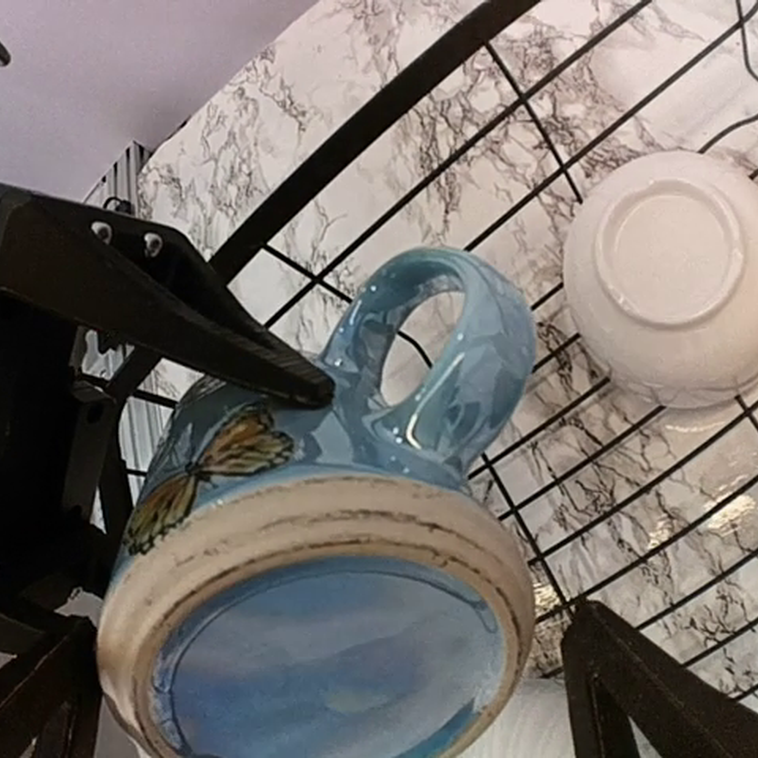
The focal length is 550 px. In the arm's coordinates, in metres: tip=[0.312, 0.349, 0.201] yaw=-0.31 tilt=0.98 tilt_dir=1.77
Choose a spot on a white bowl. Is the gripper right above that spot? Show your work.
White bowl: pixel (681, 291)
Where the gripper would land: (336, 647)
Error right in the image ≈ 0.080 m
Error up in the image ≈ 0.101 m
Image right, in the arm's axes = (cos(yaw), sin(yaw)) = (cos(-0.31), sin(-0.31)) = (0.952, -0.305)
Image up, in the arm's axes = (-sin(yaw), cos(yaw)) = (0.305, 0.952)
Move = error right × image right + error up × image up = 0.080 × (0.952, -0.305) + 0.101 × (0.305, 0.952) = (0.107, 0.072) m
Goal = tip + move = (0.312, 0.349) + (0.107, 0.072) = (0.419, 0.421) m
Distance to move = √(0.107² + 0.072²) = 0.129 m
Lined up (within 0.02 m)? 0.129 ≥ 0.02, so no
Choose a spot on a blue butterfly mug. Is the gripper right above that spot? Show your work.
Blue butterfly mug: pixel (316, 596)
Where the gripper would land: (336, 647)
Error right in the image ≈ 0.010 m (measured parallel to the ground, though from here the point appears left of the landing spot)
Error up in the image ≈ 0.011 m
Image right, in the arm's axes = (cos(yaw), sin(yaw)) = (cos(-0.31), sin(-0.31)) = (0.952, -0.305)
Image up, in the arm's axes = (-sin(yaw), cos(yaw)) = (0.305, 0.952)
Move = error right × image right + error up × image up = 0.010 × (0.952, -0.305) + 0.011 × (0.305, 0.952) = (0.013, 0.007) m
Goal = tip + move = (0.312, 0.349) + (0.013, 0.007) = (0.325, 0.356) m
Distance to move = √(0.013² + 0.007²) = 0.015 m
Lined up (within 0.02 m)? 0.015 < 0.02, so yes
